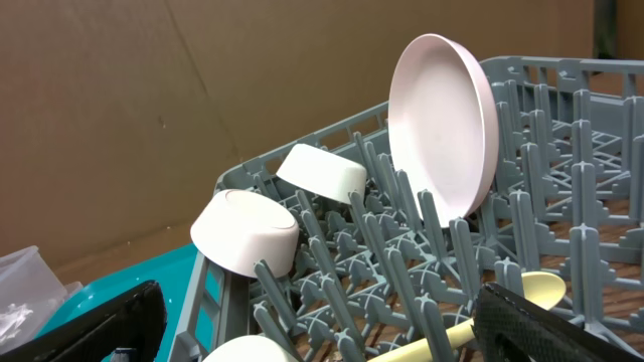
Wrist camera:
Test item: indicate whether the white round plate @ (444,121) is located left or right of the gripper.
Right.
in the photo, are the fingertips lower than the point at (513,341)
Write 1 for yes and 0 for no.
0.
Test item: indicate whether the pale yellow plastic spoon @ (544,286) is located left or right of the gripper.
Right.
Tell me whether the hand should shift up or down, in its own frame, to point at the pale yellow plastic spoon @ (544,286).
Down.
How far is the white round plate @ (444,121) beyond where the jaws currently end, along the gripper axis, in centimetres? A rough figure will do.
26 cm.
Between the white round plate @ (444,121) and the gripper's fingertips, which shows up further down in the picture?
The gripper's fingertips.
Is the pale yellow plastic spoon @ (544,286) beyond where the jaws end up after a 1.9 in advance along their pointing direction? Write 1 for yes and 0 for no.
1
